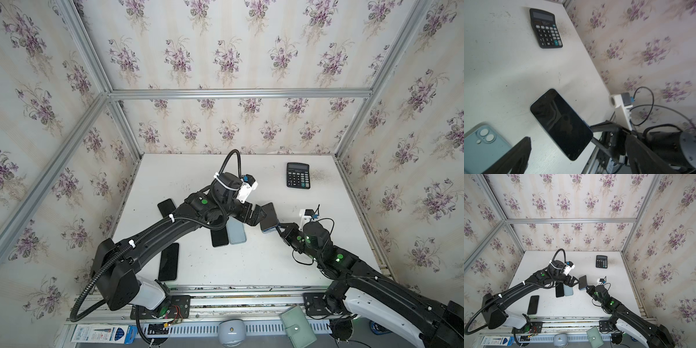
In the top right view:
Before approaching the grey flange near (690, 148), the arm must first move two hundred four millimetres to the right and eighty-eight millimetres down.
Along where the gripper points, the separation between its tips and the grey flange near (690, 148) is forty-seven millimetres.
